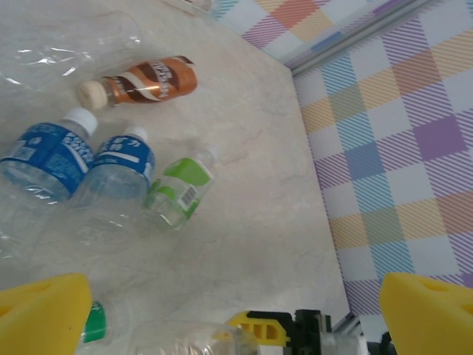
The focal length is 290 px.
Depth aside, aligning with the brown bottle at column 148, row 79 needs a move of 106 millimeters left and 24 millimeters up.
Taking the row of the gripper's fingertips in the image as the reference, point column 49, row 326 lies below it.
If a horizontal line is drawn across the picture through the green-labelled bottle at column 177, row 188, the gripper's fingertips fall below it.
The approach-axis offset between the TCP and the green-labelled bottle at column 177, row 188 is 239 millimeters.
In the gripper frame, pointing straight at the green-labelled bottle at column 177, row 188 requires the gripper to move down.
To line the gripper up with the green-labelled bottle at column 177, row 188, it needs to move 65 millimeters left.
